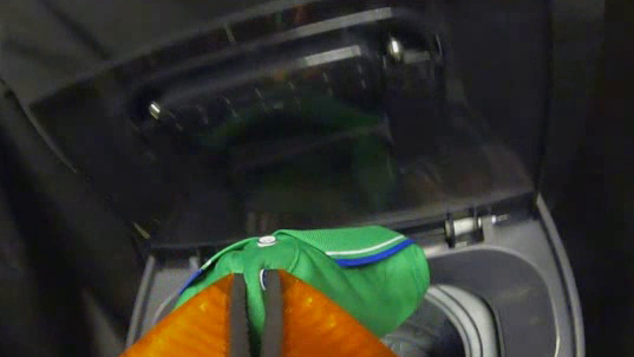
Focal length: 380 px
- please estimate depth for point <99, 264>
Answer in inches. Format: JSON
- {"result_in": 27.9}
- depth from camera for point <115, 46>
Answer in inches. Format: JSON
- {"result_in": 21.8}
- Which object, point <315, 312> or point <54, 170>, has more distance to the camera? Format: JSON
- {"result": "point <54, 170>"}
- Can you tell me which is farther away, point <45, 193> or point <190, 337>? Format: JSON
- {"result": "point <45, 193>"}
